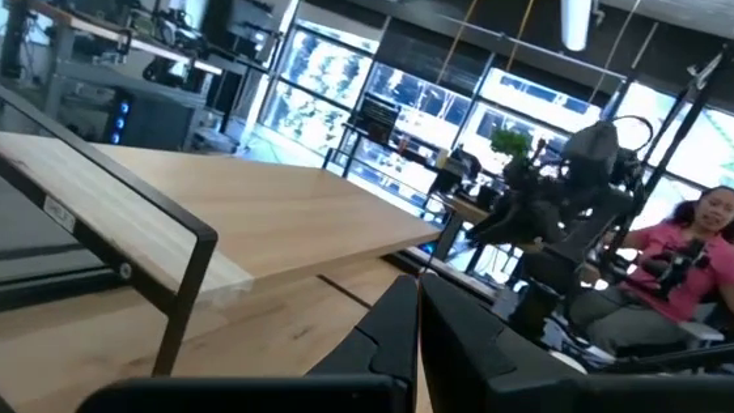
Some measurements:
is the spot at (x=513, y=92) more distant from the lens than the spot at (x=301, y=93)
Yes or no? Answer: no
is the spot at (x=121, y=99) more distant from the lens than the spot at (x=524, y=107)
Yes or no? Answer: no
is the spot at (x=524, y=15) more distant from the lens than the spot at (x=162, y=267)
Yes or no? Answer: yes
Tell me the distance from the camera to the spot at (x=100, y=296). Answer: roughly 39 cm
Not the pixel distance, the real one: how far is the spot at (x=524, y=107) from the spot at (x=301, y=93)? Answer: roughly 230 cm
